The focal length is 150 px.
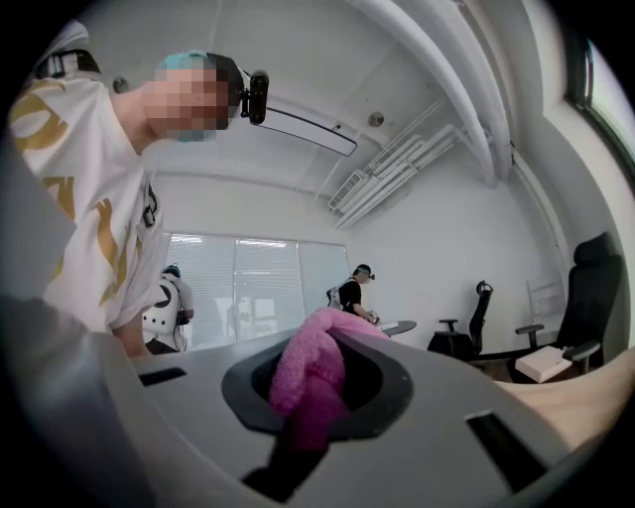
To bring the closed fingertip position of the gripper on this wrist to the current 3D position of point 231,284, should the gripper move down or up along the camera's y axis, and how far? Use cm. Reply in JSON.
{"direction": "down", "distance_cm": 38.0}

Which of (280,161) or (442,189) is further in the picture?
(280,161)

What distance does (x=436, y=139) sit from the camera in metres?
1.312

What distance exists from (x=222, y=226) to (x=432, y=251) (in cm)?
322.4

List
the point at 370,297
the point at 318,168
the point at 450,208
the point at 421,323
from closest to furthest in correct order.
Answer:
the point at 450,208
the point at 421,323
the point at 318,168
the point at 370,297

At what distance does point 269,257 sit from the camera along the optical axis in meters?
2.424

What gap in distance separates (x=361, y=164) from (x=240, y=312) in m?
3.137

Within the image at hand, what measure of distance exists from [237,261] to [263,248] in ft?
1.547

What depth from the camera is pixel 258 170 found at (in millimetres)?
2330

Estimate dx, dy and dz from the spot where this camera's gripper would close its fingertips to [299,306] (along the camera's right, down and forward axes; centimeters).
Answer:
(-35.2, 78.7, 227.4)

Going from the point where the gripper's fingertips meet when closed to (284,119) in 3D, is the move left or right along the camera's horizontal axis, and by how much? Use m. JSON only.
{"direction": "left", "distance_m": 0.360}

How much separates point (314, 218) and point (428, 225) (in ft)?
6.891

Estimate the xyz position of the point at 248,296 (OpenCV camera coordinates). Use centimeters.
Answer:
(-108.4, 61.5, 207.7)

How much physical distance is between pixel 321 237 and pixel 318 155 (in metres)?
1.529

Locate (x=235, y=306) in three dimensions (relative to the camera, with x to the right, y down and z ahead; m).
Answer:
(-1.236, 0.740, 1.943)

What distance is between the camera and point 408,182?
2.195 m

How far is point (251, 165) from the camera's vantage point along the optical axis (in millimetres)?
2206

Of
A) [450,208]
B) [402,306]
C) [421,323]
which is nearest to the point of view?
[450,208]

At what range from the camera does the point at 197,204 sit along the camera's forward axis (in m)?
2.072

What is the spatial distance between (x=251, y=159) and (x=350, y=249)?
2575 mm

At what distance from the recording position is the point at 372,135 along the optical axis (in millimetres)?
1769

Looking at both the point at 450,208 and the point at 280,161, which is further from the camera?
the point at 280,161

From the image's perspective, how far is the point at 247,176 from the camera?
2.406 meters

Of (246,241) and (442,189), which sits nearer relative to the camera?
(442,189)

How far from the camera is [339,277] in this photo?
291.2 cm

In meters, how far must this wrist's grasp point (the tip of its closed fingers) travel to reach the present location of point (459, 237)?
2.280

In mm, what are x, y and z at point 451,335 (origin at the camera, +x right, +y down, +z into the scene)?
(1267, 783, 1070)
